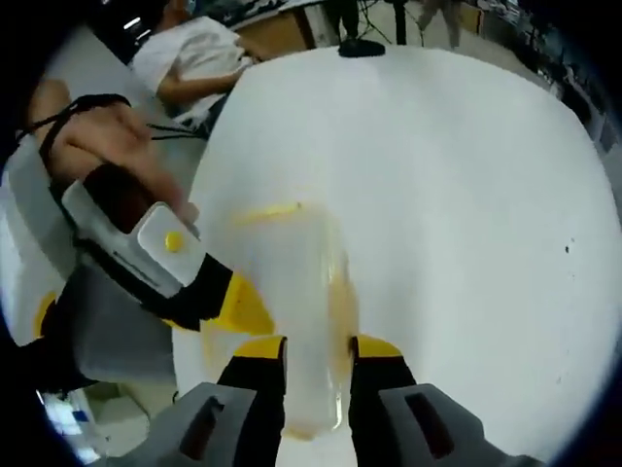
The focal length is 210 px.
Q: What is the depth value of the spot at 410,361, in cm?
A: About 15.9 centimeters.
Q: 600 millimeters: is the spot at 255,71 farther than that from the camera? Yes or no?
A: no
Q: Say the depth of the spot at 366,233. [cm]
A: The spot at 366,233 sits about 20.1 centimeters away.
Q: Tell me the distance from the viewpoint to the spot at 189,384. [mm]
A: Depth: 205 millimeters.
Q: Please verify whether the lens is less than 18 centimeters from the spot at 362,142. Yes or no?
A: no
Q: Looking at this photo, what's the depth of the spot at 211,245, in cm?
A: That's 24.5 centimeters.
